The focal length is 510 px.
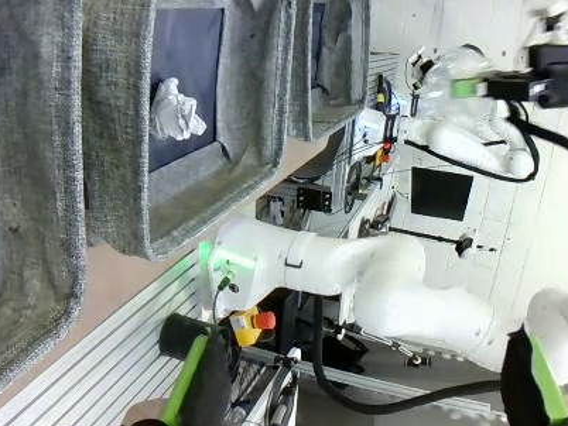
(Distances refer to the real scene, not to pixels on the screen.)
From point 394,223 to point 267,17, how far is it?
3.134m

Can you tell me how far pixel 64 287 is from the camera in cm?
29.7

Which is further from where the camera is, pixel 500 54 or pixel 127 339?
pixel 500 54

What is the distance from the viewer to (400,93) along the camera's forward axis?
2.351m

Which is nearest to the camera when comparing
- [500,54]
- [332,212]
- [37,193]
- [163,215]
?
[37,193]

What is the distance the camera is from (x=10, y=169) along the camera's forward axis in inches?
11.56

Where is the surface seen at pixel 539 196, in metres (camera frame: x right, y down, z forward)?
(1.779, -0.114, 3.282)

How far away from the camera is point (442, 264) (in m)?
3.733

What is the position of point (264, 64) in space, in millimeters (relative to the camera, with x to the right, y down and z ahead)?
(-24, -171, 573)

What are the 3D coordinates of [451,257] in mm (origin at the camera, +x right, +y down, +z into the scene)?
(1249, 336, 3687)

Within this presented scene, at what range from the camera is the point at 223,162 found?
0.611 meters

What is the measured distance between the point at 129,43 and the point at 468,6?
10.687ft

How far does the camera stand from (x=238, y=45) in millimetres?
568

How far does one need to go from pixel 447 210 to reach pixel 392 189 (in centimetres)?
37.0

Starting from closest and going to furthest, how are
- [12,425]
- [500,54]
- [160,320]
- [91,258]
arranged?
[91,258], [12,425], [160,320], [500,54]

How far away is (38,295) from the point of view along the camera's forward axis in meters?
0.303

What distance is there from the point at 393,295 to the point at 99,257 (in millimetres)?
533

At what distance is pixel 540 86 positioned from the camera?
56.4 cm

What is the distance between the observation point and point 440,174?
2.861 meters

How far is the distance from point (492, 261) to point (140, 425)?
383.3 centimetres

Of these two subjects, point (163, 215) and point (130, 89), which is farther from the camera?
point (163, 215)

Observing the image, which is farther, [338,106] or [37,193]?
[338,106]

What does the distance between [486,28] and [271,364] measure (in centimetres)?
275.4
